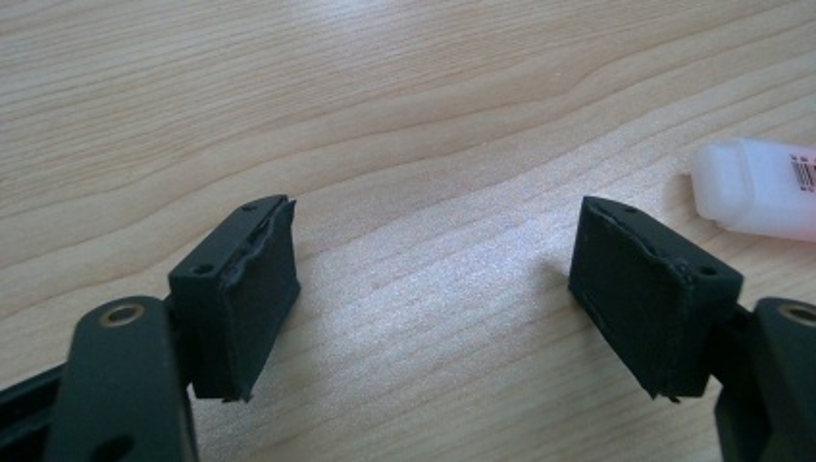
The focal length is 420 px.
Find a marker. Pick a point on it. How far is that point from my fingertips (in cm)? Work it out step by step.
Where the fingertips would meet: pixel (426, 213), depth ≈ 10.8 cm
Marker: pixel (761, 189), depth ≈ 10.3 cm
Ahead = object depth − fingertip depth = 10.3 − 10.8 = -0.5 cm
Right of the fingertips ≈ 8.3 cm
Down from the fingertips ≈ -0.6 cm
Straight-line distance = √(ahead² + right² + down²) = √((-0.5)² + 8.3² + (-0.6)²) = 8.3 cm
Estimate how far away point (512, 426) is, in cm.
9.4
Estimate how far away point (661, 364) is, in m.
0.069
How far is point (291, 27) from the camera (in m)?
0.146
